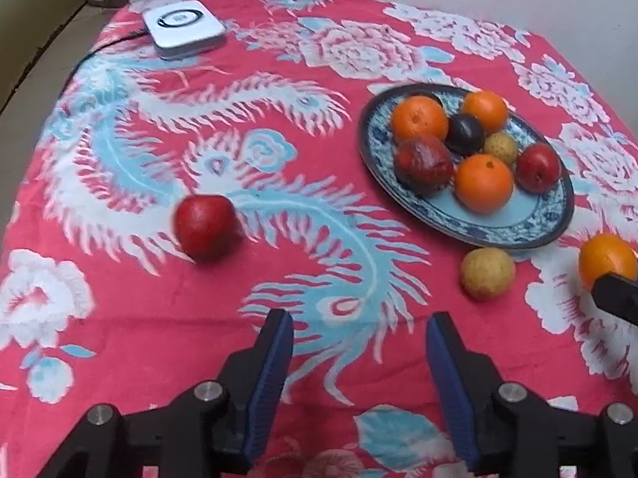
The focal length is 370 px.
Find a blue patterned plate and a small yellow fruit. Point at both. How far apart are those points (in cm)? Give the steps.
Blue patterned plate: at (529, 221), depth ~ 20.7 cm
Small yellow fruit: at (485, 271), depth ~ 16.2 cm
Difference across the image ~ 5.1 cm
Depth difference = 20.7 - 16.2 = 4.5 cm
Distance = sqrt(difference across the image**2 + depth difference**2) = sqrt(5.1**2 + 4.5**2) = 6.8 cm
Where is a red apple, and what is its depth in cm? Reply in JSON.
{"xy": [204, 221], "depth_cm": 14.7}
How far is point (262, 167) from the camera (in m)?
0.201
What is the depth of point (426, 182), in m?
0.188
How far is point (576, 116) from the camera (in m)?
0.324
